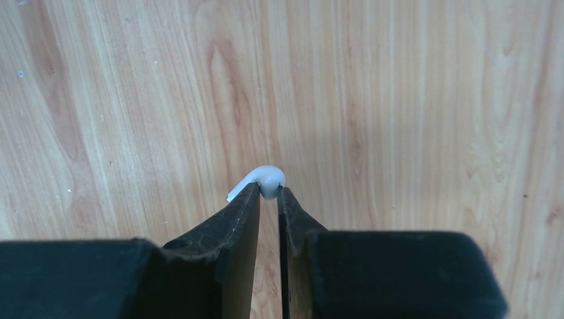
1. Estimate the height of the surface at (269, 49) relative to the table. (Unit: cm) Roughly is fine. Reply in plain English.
Measured up from the table, the surface at (269, 49) is at 0 cm.
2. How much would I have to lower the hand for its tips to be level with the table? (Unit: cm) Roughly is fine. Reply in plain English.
To bring its tips level with the table, the hand must descend 4 cm.
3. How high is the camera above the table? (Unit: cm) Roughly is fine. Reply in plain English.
The lens's height over the table is 18 cm.
